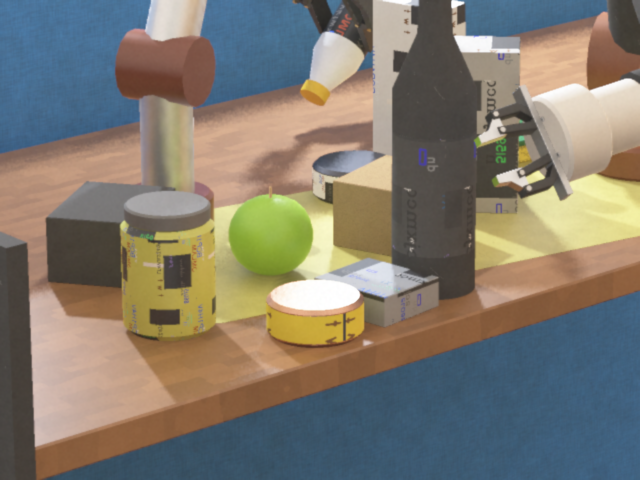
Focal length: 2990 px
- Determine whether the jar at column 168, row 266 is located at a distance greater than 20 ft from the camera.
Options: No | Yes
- No
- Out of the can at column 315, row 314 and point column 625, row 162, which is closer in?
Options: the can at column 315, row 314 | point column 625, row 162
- the can at column 315, row 314
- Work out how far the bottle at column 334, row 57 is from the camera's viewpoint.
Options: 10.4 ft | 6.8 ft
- 10.4 ft
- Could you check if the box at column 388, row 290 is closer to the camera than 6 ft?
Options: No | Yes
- No
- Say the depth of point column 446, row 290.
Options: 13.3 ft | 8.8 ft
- 8.8 ft
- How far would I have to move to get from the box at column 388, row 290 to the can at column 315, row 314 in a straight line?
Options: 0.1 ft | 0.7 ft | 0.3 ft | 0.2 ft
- 0.3 ft
